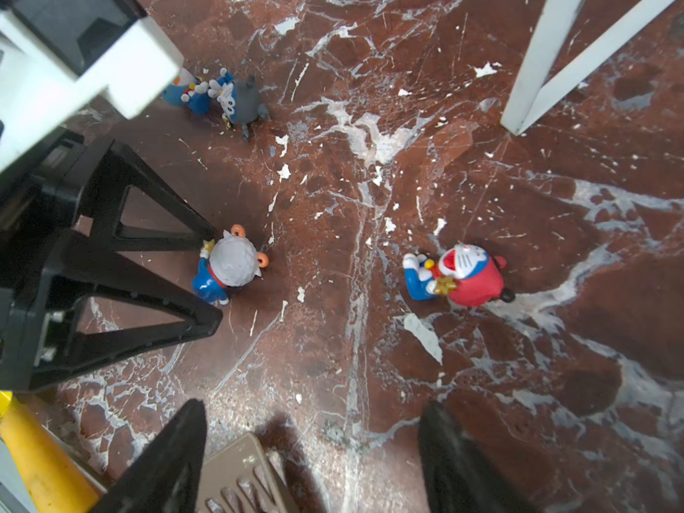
<question>Splitting the image with a vertical line between the red-headed toy at (464, 274) and the grey toy at (245, 100), is the grey toy at (245, 100) in the right or left part?</question>
<answer>left</answer>
<question>When shrinking the frame from the left edge only, which survives the crop longest, the red-headed toy at (464, 274) or the blue toy at (196, 91)?</question>
<answer>the red-headed toy</answer>
<question>A scan reads the image's pixels row by row starting from the top. Which does it reach first, the red-headed toy at (464, 274) or the blue toy at (196, 91)?</question>
<answer>the blue toy</answer>
<question>Is it true that the red-headed toy at (464, 274) is closer to the camera than the blue toy at (196, 91)?</question>
<answer>yes</answer>
